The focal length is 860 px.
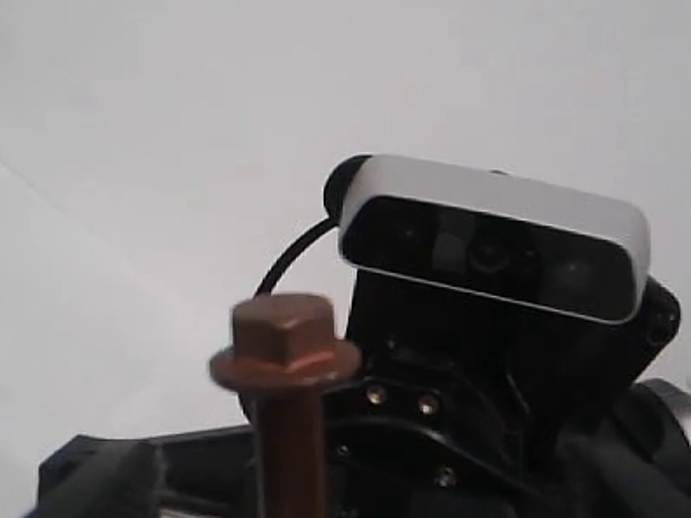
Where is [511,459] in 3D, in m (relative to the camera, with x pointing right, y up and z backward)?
(0.038, -0.046, -0.196)

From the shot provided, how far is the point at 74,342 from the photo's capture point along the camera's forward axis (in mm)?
605

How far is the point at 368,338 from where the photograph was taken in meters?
0.217

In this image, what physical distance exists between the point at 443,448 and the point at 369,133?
525 mm

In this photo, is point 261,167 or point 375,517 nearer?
point 375,517

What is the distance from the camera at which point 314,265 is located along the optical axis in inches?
28.66

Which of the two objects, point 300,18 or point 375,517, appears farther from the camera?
point 300,18

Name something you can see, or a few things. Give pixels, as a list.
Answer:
- bolt (291, 497)

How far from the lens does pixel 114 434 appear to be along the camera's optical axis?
1.790 feet

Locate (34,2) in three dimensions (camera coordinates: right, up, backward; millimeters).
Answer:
(-251, 206, -703)

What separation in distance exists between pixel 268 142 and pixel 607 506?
62.7cm

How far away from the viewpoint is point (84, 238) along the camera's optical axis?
0.743 meters

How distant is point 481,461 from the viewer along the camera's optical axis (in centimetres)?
18.7

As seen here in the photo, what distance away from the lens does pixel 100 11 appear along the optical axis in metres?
0.697

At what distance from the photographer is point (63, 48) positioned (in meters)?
0.710

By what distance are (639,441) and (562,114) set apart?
0.419 m

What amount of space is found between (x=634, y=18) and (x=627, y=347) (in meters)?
0.512

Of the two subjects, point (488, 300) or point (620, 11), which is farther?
point (620, 11)
